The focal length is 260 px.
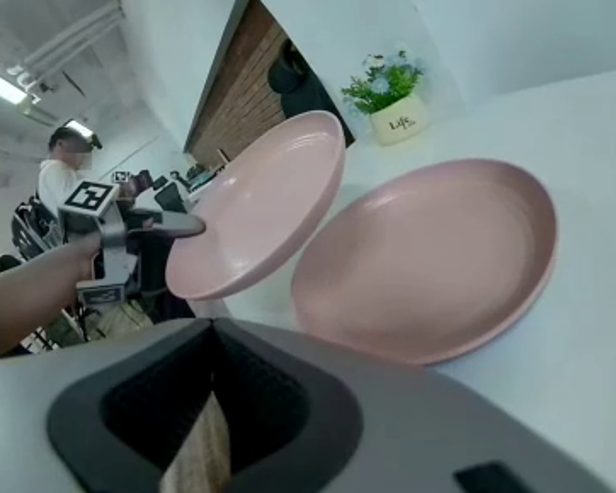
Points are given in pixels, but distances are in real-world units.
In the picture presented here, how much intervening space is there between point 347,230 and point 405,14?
46.9 centimetres

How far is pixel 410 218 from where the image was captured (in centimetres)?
32.3

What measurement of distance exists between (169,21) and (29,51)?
6.596ft

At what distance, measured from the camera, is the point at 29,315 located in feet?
0.625

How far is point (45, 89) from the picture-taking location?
4.988 feet

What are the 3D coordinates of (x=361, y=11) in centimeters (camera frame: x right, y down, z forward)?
(16.4, -51.4, 46.4)

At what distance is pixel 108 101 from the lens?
308.1 centimetres

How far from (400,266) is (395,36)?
1.674ft

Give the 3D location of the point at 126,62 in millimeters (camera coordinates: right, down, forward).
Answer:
(-2524, -2725, 2537)

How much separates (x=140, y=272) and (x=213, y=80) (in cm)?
187.8

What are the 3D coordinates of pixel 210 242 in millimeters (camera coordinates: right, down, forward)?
(-126, -3, 323)

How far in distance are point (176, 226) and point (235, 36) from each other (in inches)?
53.04

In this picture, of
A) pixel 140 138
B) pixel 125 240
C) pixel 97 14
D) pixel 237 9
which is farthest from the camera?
pixel 140 138

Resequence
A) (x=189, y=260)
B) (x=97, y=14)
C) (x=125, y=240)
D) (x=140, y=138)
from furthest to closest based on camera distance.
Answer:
(x=140, y=138) > (x=97, y=14) > (x=189, y=260) > (x=125, y=240)

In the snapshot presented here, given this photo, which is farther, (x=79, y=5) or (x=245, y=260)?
(x=79, y=5)

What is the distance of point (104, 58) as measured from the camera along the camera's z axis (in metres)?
2.126

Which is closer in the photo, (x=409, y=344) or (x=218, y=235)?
(x=409, y=344)

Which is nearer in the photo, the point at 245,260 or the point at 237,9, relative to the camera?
the point at 245,260

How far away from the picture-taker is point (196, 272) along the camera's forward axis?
0.926ft

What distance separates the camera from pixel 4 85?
38.54 inches

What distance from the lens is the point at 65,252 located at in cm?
22.1

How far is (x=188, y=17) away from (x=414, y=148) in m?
1.420

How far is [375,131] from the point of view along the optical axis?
558 mm
